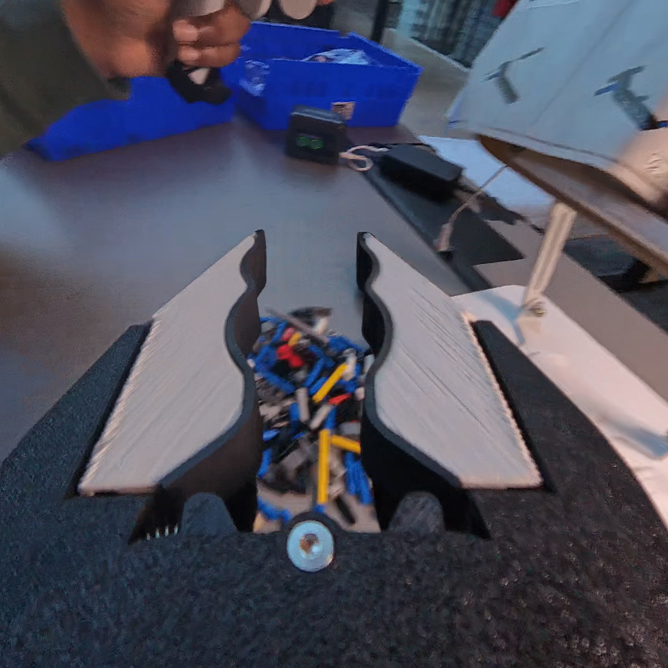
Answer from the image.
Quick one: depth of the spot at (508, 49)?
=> ~26.8 cm
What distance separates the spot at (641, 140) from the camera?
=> ~19.0 cm
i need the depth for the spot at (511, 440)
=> ~7.3 cm
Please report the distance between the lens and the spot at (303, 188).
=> ~48.9 cm
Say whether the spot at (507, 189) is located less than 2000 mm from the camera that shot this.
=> yes
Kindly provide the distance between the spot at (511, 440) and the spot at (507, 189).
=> ~168.7 cm
